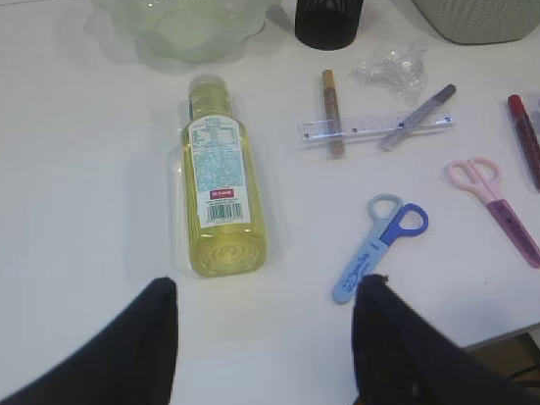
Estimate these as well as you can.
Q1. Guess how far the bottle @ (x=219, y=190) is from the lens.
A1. 36.9 cm

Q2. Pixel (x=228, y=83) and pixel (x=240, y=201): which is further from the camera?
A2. pixel (x=228, y=83)

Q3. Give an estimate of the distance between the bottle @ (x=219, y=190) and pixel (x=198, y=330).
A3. 10.7 cm

